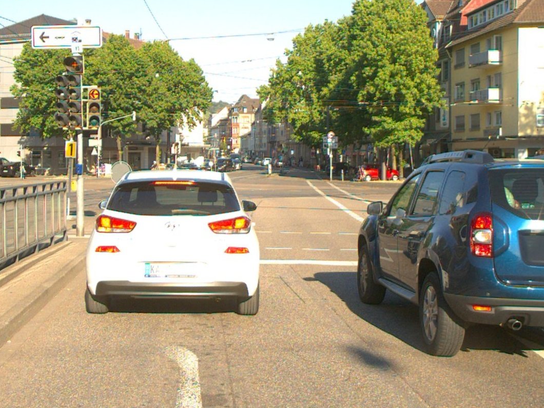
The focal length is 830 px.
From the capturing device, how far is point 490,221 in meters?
6.57

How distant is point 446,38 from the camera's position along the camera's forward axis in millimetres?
78224

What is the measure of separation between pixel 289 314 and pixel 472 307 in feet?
8.88

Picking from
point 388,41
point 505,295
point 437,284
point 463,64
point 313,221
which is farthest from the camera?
point 463,64

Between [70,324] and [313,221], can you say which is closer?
[70,324]

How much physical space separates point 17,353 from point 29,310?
133cm

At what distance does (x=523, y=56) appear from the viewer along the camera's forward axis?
200 feet

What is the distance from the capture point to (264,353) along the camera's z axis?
6855 mm

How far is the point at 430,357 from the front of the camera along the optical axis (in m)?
7.04

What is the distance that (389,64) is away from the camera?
67.4m

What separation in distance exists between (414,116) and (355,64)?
6.40 metres

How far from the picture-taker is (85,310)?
28.5ft

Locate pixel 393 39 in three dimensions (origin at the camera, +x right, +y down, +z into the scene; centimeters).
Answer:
(966, -1256, 6655)

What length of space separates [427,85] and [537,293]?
64421mm

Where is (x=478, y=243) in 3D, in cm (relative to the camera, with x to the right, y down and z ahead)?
(158, 29, 653)

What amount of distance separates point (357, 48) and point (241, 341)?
2423 inches

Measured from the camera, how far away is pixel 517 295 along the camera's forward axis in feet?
21.3

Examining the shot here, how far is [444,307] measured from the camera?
6.68 meters

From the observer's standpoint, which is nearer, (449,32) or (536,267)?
(536,267)

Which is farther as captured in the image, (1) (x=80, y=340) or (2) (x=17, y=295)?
(2) (x=17, y=295)

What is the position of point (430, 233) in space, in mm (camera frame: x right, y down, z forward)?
(1374, 243, 7363)

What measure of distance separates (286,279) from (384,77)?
55418 mm

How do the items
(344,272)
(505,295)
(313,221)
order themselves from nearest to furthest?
(505,295) < (344,272) < (313,221)
